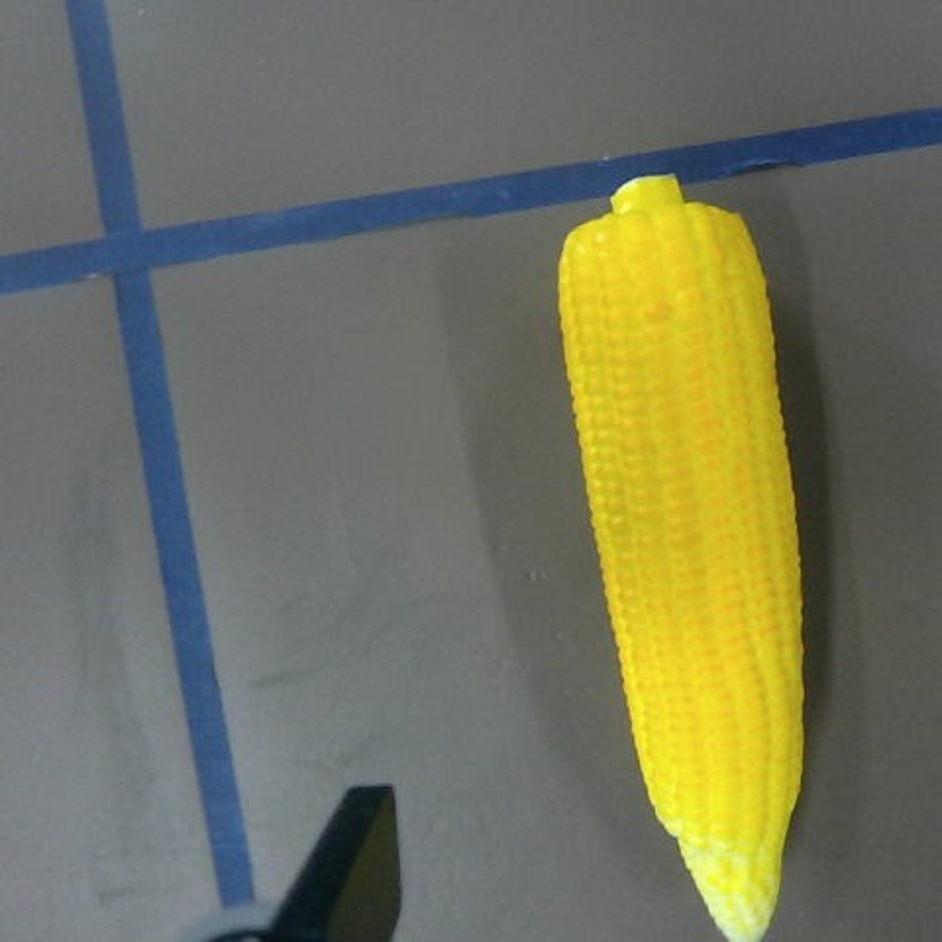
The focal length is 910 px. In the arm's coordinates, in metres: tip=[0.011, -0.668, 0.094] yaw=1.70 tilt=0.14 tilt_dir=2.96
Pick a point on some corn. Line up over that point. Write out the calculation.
Corn: pixel (668, 344)
Where the gripper would land: (645, 728)
Error right in the picture ≈ 0.005 m
Error up in the picture ≈ 0.087 m
Picture right, in the arm's axes = (cos(yaw), sin(yaw)) = (cos(1.70), sin(1.70)) = (-0.129, 0.992)
Picture up, in the arm's axes = (-sin(yaw), cos(yaw)) = (-0.992, -0.129)
Move = error right * picture right + error up * picture up = 0.005 * (-0.129, 0.992) + 0.087 * (-0.992, -0.129) = (-0.087, -0.006) m
Target = tip + move = (0.011, -0.668) + (-0.087, -0.006) = (-0.076, -0.674) m
Distance to move = sqrt((-0.087)^2 + (-0.006)^2) = 0.087 m
Lined up to begin with (within 0.02 m)? 0.087 >= 0.02, so no
